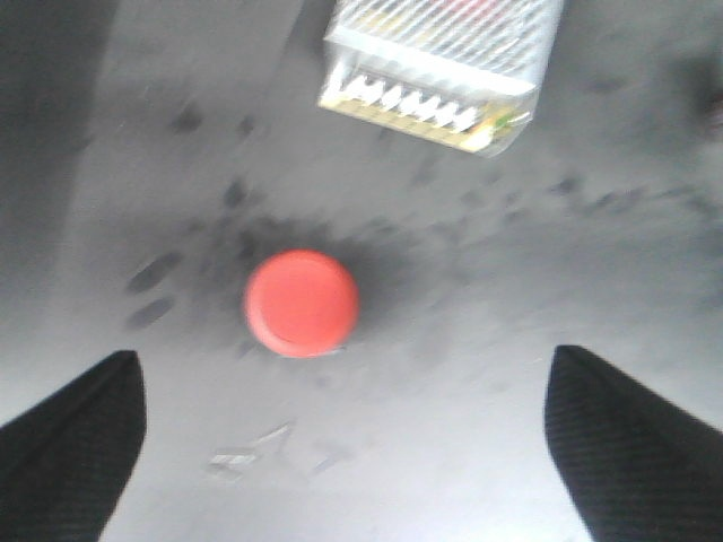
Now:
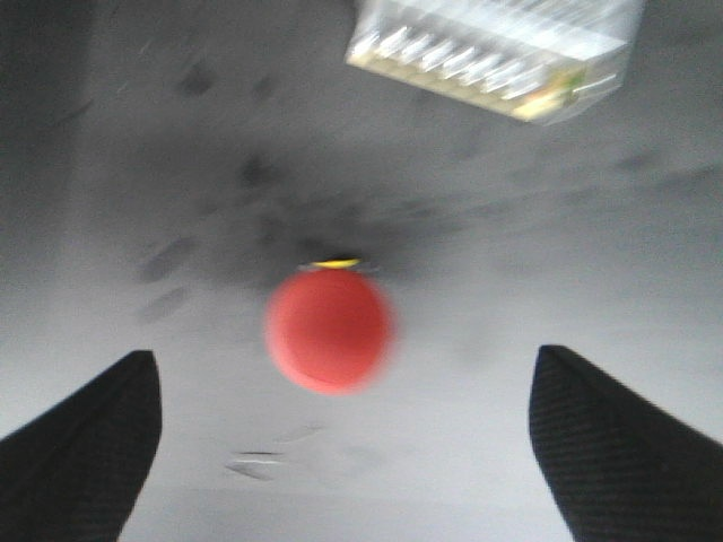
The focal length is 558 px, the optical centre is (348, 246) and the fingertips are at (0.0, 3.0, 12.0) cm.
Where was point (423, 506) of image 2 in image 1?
[388, 498]
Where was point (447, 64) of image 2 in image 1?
[402, 106]
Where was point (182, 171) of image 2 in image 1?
[171, 195]
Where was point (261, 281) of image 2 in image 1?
[240, 290]
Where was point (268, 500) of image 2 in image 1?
[245, 496]
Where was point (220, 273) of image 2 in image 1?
[203, 284]
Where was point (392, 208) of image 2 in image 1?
[358, 226]
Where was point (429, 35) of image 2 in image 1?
[386, 81]
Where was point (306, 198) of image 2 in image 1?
[282, 217]
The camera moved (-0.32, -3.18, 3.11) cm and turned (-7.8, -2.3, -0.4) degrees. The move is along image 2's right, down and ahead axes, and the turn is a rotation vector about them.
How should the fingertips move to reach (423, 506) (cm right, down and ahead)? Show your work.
Same point in image 1: (388, 498)
Lens distortion: small
With the camera's turn undone = (388, 498) rotated by (7.8, 2.3, 0.4) degrees = (407, 412)
Disparity in y = 412 - 506 = -94 px
Pixels from centre = 412 - 246 = 166 px
Depth = (focal length * move down - pixels from centre * move ahead) / disparity = (558 * (-3.18) - 166 * 3.11) / (-94) = (-1774.44 - 516.26) / (-94) = -2290.7 / (-94) = 24.4 cm
Right of the camera = (x - centre x) * depth / focal length = (423 - 348) * 24.4 / 558 = 3.3 cm
Down from the camera = (y - centre y) * depth / focal length = (506 - 246) * 24.4 / 558 = 11.4 cm
From the fingertips = (right, down, depth) - fingertips = (3.3, 11.4, 24.4) - (0.0, 3.0, 12.0) = (3.3, 8.4, 12.4) cm
Would closing now pinch that exact spot? no
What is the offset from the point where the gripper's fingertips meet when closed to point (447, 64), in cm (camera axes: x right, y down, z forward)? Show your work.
Same point in image 1: (402, 106)
Lens distortion: small
With the camera's turn undone = (402, 106) rotated by (7.8, 2.3, 0.4) degrees = (429, 21)
Disparity in y = 21 - 64 = -43 px
Pixels from centre = 21 - 246 = -225 px
Depth = (focal length * move down - pixels from centre * move ahead) / disparity = (558 * (-3.18) - (-225) * 3.11) / (-43) = (-1774.44 - (-699.75)) / (-43) = -1074.69 / (-43) = 25.0 cm
Right of the camera = (x - centre x) * depth / focal length = (447 - 348) * 25.0 / 558 = 4.4 cm
Down from the camera = (y - centre y) * depth / focal length = (64 - 246) * 25.0 / 558 = -8.2 cm
From the fingertips = (right, down, depth) - fingertips = (4.4, -8.2, 25.0) - (0.0, 3.0, 12.0) = (4.4, -11.2, 13.0) cm
Would closing now pinch that exact spot? no
